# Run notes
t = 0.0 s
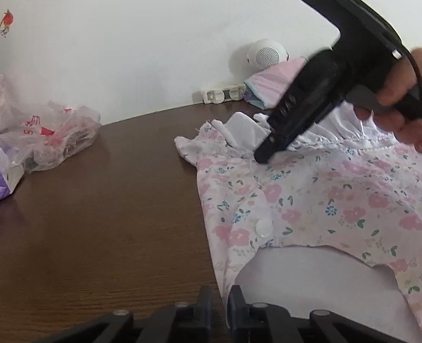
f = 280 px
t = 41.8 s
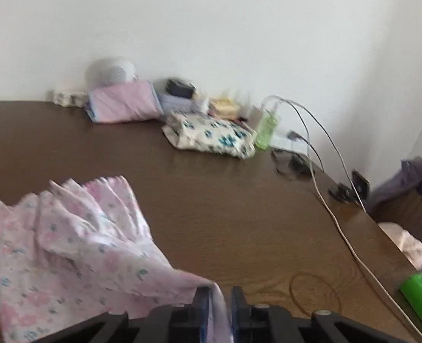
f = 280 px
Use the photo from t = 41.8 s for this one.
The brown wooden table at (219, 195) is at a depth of 0.45 m.
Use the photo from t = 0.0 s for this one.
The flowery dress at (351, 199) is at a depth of 0.21 m.
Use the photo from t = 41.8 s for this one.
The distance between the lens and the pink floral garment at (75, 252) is 0.20 m.
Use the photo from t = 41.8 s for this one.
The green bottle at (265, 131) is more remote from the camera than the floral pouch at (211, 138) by 0.16 m.
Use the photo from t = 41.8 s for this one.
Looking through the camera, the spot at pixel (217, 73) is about 0.75 m away.
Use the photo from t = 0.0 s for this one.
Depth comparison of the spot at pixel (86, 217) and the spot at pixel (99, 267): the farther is the spot at pixel (86, 217).
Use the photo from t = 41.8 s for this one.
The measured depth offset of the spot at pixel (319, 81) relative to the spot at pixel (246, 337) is 0.76 m.
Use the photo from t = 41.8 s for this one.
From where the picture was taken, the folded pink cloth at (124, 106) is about 0.60 m away.
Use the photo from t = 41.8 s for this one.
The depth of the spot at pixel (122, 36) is 0.62 m.
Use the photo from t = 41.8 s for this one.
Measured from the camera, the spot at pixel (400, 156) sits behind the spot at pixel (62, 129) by 0.66 m.
